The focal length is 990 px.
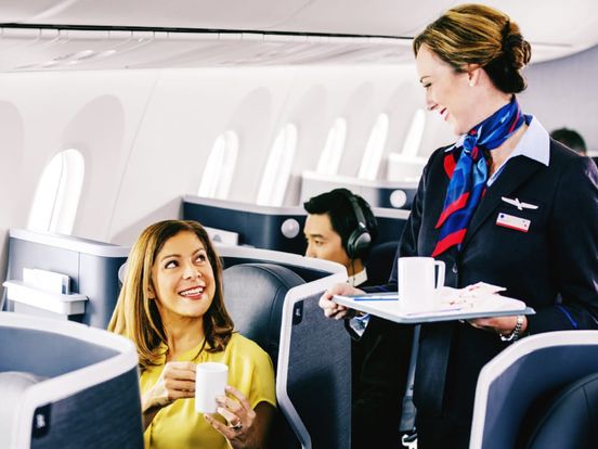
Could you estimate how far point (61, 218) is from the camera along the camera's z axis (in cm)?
690

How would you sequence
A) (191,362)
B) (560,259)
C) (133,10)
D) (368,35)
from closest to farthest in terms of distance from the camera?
(560,259) → (191,362) → (133,10) → (368,35)

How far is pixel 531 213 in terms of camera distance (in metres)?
2.19

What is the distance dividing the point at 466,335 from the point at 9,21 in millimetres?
2472

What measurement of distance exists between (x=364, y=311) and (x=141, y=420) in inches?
21.1

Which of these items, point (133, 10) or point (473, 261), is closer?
point (473, 261)

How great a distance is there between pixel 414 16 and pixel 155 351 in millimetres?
4334

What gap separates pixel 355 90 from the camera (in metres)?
11.6

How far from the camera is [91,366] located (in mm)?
1923

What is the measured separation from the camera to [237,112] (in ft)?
29.1

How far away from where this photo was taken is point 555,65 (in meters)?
12.2

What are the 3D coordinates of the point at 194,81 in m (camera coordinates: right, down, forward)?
(-0.84, -1.15, 7.95)

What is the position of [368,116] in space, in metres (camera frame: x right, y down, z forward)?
(0.88, -1.36, 12.43)

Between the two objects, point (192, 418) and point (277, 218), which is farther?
point (277, 218)

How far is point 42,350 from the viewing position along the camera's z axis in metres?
2.19

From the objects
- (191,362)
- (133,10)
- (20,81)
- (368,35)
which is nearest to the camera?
(191,362)

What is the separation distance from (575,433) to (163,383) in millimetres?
1184

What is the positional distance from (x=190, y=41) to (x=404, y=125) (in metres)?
8.69

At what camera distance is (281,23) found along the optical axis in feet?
18.6

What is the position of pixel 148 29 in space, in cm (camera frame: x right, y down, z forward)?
(-76, -98, 498)

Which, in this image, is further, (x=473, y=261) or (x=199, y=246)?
(x=199, y=246)

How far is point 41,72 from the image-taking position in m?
5.95

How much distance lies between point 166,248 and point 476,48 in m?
1.29
